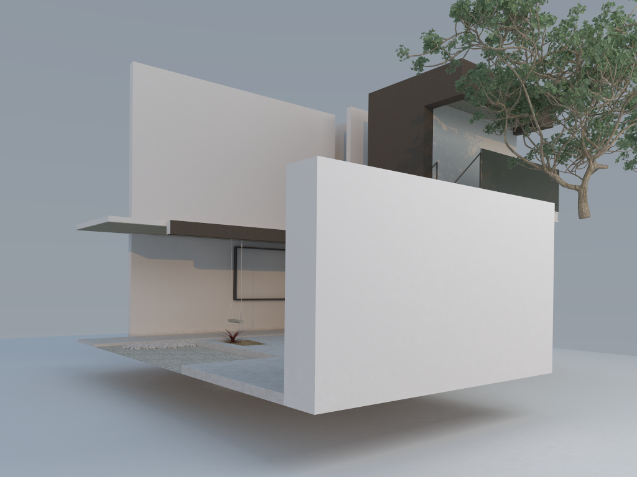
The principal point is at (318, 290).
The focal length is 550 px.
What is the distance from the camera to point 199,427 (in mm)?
6989

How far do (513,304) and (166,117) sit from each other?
28.3 ft

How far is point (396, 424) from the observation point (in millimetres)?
7228

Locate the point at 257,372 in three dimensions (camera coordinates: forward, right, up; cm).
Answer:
(667, -74, -100)

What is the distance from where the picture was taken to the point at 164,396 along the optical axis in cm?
884

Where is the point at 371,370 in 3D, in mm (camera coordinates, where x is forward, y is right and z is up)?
(5441, 521, -795)

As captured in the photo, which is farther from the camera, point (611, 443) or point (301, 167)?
point (611, 443)

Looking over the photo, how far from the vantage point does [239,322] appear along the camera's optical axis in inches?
444

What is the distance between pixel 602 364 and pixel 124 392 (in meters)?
10.8

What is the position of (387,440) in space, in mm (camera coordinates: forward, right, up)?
(6491, 812, -1772)

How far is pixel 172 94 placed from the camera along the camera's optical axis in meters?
12.1

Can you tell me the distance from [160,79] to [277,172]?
11.4 feet

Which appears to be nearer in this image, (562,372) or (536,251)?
(536,251)

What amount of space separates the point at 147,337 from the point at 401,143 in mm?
7041

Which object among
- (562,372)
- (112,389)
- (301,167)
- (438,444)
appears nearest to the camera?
(301,167)

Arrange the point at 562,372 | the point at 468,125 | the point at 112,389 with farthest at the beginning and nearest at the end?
the point at 468,125 → the point at 562,372 → the point at 112,389

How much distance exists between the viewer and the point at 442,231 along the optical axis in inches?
240

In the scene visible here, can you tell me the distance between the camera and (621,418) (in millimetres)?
7681

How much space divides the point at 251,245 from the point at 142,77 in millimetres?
4387

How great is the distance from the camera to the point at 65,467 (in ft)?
17.7

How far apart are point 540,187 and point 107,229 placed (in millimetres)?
9638

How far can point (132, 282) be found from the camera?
1160 cm
